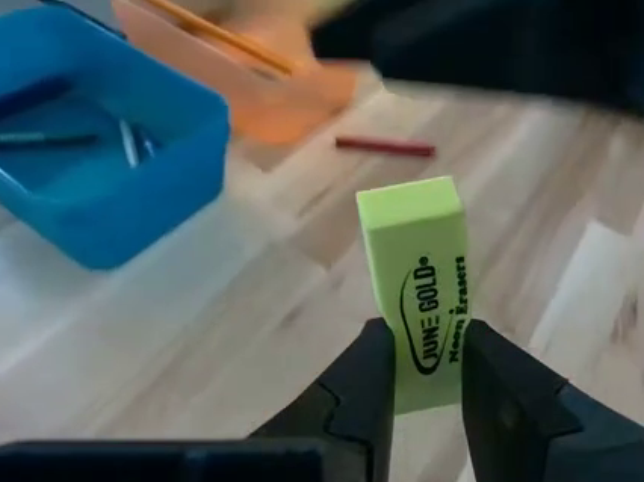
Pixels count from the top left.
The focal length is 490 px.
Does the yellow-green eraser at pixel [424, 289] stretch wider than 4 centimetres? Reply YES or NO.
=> NO
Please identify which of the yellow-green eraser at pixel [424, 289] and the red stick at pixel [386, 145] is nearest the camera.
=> yellow-green eraser
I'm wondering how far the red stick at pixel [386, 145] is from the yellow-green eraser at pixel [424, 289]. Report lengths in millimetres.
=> 322
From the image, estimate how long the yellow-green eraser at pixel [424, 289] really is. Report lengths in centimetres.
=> 5.0
